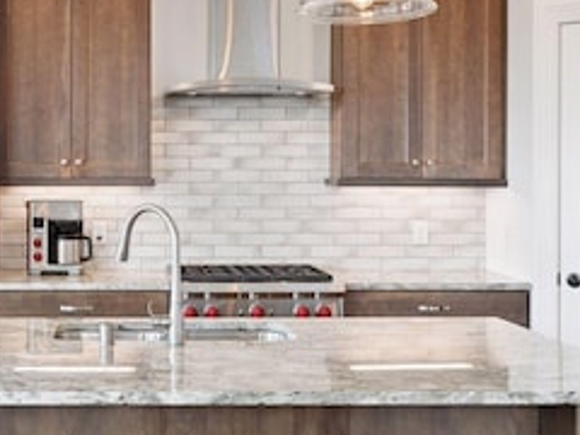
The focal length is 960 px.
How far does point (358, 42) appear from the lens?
15.3ft

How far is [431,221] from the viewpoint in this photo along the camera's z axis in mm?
5057

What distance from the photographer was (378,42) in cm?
467

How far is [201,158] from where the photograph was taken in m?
4.87

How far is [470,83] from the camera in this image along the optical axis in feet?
15.6

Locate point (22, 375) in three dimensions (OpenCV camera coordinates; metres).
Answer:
(-0.60, 0.36, 2.12)

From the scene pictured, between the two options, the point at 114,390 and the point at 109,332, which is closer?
the point at 114,390

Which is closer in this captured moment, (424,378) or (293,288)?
(424,378)

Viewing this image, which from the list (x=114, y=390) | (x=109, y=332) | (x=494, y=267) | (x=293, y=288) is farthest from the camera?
(x=494, y=267)

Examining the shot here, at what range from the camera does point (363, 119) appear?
15.5 feet

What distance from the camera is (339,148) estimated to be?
474 centimetres

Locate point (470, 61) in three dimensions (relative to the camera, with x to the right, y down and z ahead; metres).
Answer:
(0.84, -0.75, 4.74)

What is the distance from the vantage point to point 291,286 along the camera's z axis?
4.26 meters

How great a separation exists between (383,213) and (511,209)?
0.62 m

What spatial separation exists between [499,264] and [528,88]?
896 millimetres

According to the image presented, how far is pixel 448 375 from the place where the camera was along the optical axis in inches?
89.9

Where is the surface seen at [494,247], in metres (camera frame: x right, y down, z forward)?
(1.00, 0.15, 5.01)

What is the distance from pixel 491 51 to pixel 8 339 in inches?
117

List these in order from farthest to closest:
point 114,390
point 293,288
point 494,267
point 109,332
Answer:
point 494,267
point 293,288
point 109,332
point 114,390

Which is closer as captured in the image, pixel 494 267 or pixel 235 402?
pixel 235 402

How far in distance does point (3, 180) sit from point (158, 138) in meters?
0.84

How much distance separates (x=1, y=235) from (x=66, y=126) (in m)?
0.70

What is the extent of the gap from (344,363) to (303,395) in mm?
334
